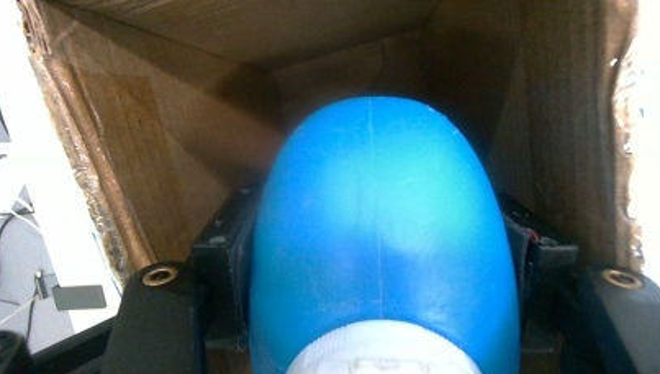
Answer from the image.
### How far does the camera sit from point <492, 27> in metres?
0.099

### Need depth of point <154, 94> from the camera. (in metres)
0.092

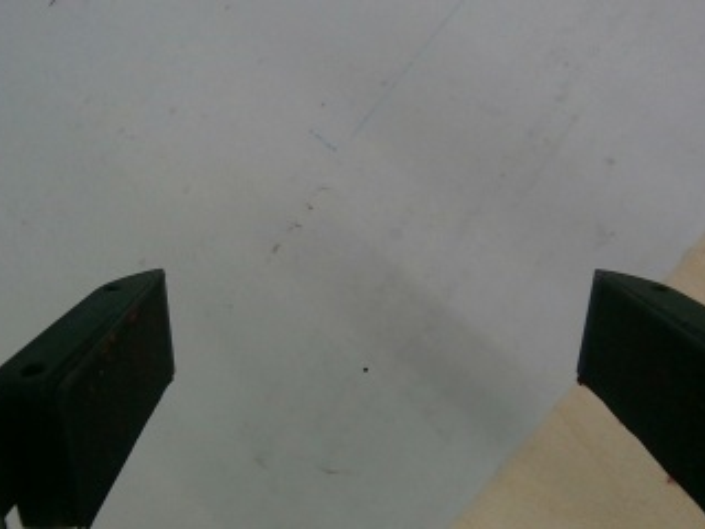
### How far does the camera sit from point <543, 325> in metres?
0.178

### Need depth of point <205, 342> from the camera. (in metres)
0.189

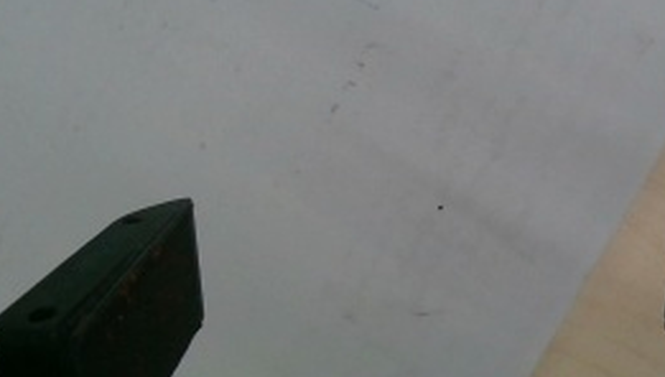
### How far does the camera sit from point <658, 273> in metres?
0.206

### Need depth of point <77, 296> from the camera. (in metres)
0.070

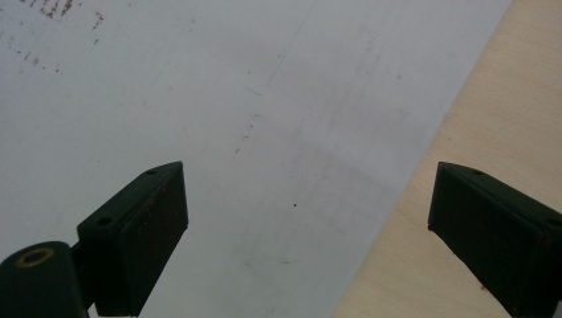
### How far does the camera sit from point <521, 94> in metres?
0.212

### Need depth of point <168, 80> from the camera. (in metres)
0.228

